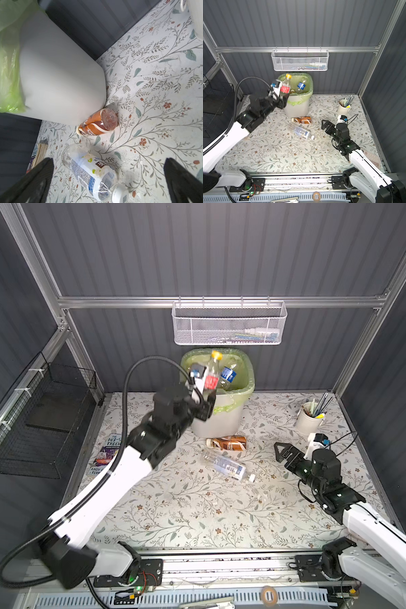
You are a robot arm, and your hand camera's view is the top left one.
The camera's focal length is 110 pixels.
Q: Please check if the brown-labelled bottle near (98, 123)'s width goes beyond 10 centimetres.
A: no
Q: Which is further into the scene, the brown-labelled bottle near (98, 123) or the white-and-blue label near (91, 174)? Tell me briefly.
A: That's the brown-labelled bottle.
